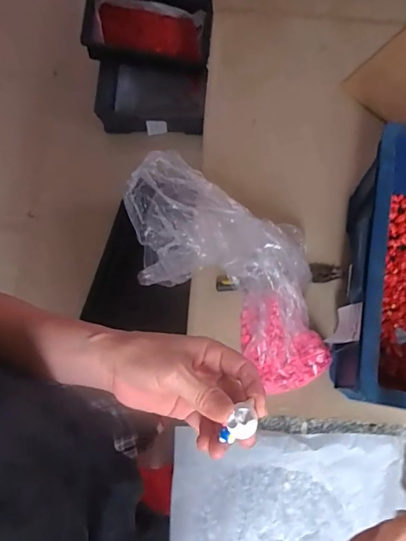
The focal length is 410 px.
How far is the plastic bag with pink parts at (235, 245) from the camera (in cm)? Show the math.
Opposite edges: (128, 184), (331, 359)
True size ≈ 36.7 cm
Size in pixels = √((331 - 128)² + (359 - 184)²) = 268 px
Distance from the camera = focal length × true size / size in pixels = 410 × 36.7 / 268 = 56.1 cm
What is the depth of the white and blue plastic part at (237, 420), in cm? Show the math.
Opposite edges: (252, 399), (220, 442)
True size ≈ 3.7 cm
Size in pixels = √((252 - 220)² + (442 - 399)²) = 54 px
Distance from the camera = focal length × true size / size in pixels = 410 × 3.7 / 54 = 28.1 cm
